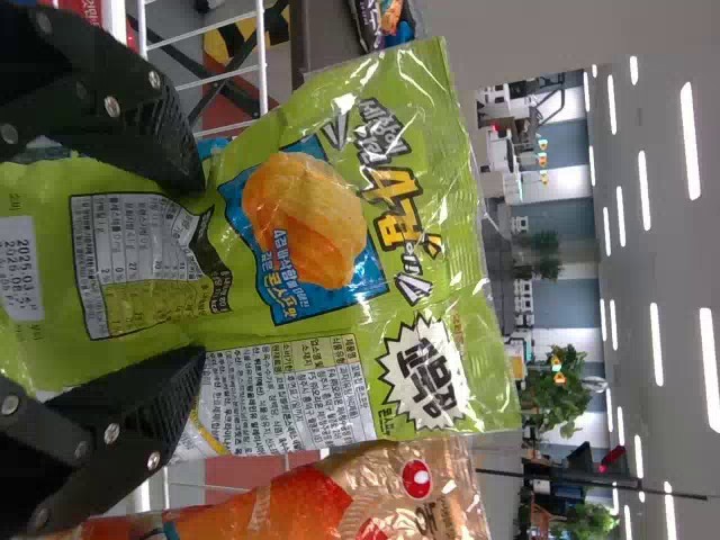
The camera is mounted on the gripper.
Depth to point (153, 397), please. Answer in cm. 12
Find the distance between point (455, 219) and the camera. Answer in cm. 17
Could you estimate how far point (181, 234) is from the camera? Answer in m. 0.16
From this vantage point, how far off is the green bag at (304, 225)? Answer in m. 0.15
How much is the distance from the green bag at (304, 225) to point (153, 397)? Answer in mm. 69
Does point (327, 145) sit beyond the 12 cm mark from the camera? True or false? True.
